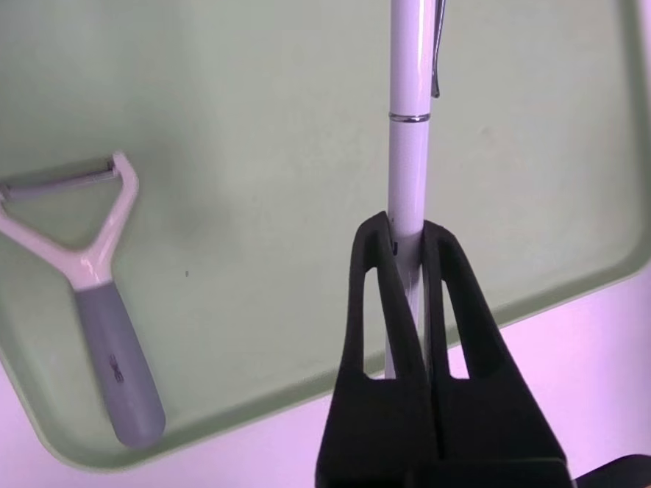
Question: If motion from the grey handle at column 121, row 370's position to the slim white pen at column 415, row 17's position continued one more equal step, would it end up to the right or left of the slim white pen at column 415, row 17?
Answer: right

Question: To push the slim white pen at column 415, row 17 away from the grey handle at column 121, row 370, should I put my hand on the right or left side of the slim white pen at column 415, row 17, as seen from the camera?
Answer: left

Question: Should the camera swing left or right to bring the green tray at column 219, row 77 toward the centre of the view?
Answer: left

